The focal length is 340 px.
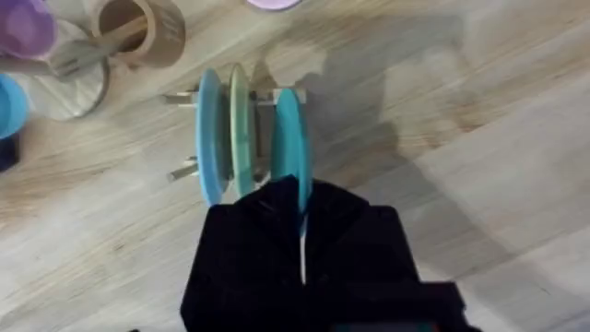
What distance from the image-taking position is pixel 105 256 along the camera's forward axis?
15.06 inches

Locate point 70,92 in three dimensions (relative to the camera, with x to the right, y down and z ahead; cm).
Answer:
(-23.7, -7.1, 34.9)

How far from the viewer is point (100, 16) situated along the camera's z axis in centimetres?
28.4

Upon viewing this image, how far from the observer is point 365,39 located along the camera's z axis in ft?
1.063

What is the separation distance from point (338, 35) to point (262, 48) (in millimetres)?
76

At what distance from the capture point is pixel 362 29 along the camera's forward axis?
0.323m

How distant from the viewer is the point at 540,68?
0.315 meters

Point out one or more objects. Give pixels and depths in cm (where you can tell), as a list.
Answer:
- turquoise plate [288, 134]
- rack [185, 171]: 32.3 cm

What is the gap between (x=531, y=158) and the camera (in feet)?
1.073

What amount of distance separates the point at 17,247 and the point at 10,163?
0.100 meters

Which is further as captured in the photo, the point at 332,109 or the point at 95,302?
the point at 95,302

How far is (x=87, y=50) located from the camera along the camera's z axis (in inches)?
10.15

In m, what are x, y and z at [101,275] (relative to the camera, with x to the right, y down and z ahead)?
(-0.226, 0.131, 0.386)

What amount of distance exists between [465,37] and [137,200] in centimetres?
37.2

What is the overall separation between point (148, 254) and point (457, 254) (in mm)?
333

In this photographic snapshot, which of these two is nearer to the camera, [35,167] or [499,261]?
[499,261]

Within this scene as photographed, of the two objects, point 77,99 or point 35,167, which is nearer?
point 77,99

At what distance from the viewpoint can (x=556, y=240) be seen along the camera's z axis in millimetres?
336
